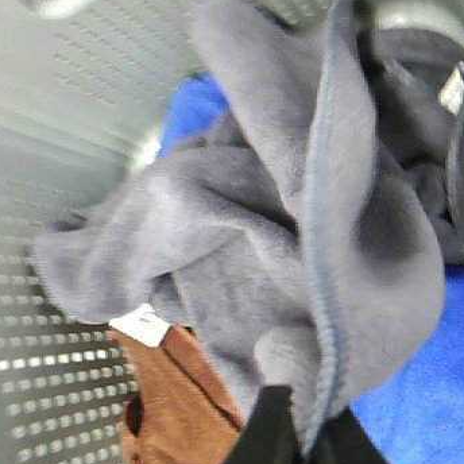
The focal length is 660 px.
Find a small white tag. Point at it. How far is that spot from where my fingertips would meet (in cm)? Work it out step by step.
Where the fingertips would meet: pixel (292, 432), depth: about 12.1 cm
Small white tag: pixel (140, 324), depth: about 33.7 cm
Ahead = object depth - fingertip depth = 33.7 - 12.1 = 21.6 cm
Right of the fingertips: about -7.6 cm
Down from the fingertips: about 0.2 cm
Straight-line distance = sqrt(ahead^2 + right^2 + down^2) = sqrt(21.6^2 + (-7.6)^2 + 0.2^2) = 22.9 cm
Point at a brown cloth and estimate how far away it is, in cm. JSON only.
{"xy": [182, 422], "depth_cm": 34.6}
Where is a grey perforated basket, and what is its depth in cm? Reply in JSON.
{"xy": [35, 85], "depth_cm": 35.5}
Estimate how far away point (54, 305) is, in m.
0.348
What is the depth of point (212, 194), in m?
0.300
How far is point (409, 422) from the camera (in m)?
0.309
